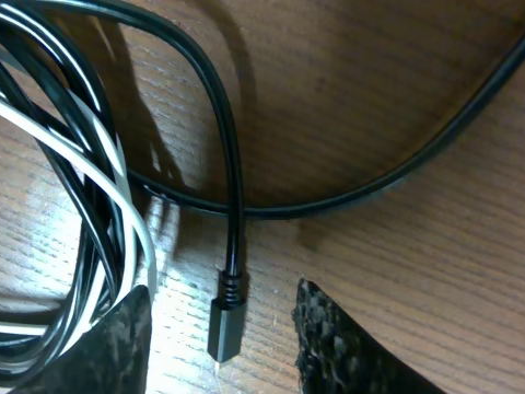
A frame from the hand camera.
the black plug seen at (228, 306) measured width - 1 centimeter
